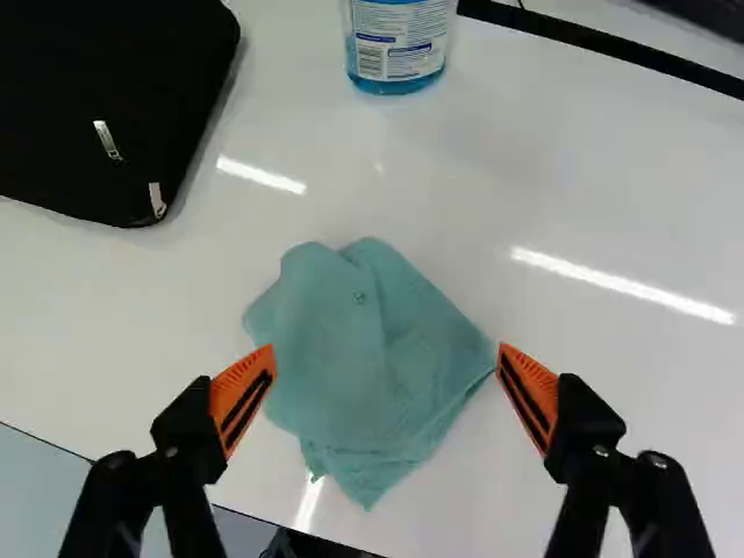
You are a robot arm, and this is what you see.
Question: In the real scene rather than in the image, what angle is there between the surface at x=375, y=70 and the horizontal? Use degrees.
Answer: About 89°.

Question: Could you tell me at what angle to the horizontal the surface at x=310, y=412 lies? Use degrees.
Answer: About 12°.

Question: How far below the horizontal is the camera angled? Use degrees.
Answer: About 79°.

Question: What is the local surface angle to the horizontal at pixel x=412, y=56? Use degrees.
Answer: About 86°.

